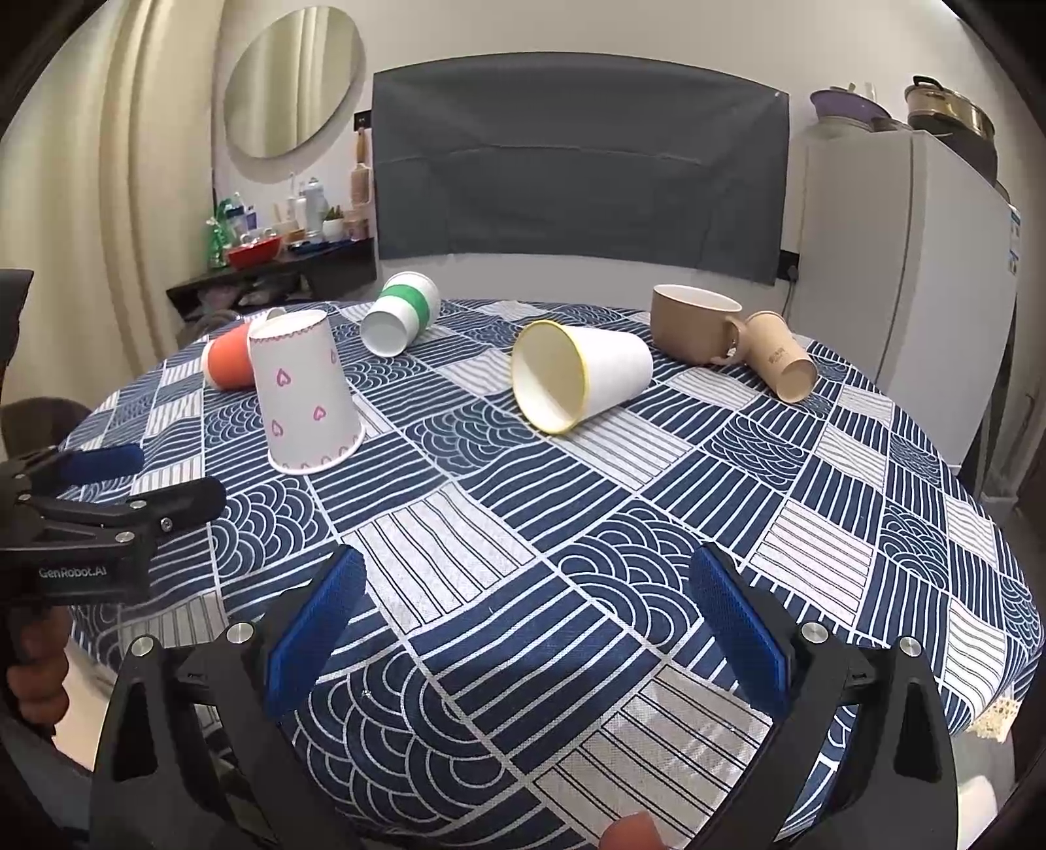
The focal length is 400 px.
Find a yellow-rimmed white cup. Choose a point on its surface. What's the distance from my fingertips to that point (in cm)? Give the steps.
Where the fingertips would meet: pixel (523, 545), depth ≈ 12.9 cm
Yellow-rimmed white cup: pixel (568, 373), depth ≈ 26.4 cm
Ahead = object depth - fingertip depth = 26.4 - 12.9 = 13.5 cm
Right of the fingertips ≈ 3.1 cm
Down from the fingertips ≈ -7.7 cm
Straight-line distance = √(ahead² + right² + down²) = √(13.5² + 3.1² + (-7.7)²) = 15.8 cm
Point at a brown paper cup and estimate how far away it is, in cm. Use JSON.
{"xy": [775, 355], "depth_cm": 32.1}
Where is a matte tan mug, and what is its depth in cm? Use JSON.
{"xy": [695, 325], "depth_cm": 35.5}
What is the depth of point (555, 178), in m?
0.885
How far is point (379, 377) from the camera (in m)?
0.349
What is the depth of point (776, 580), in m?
0.163
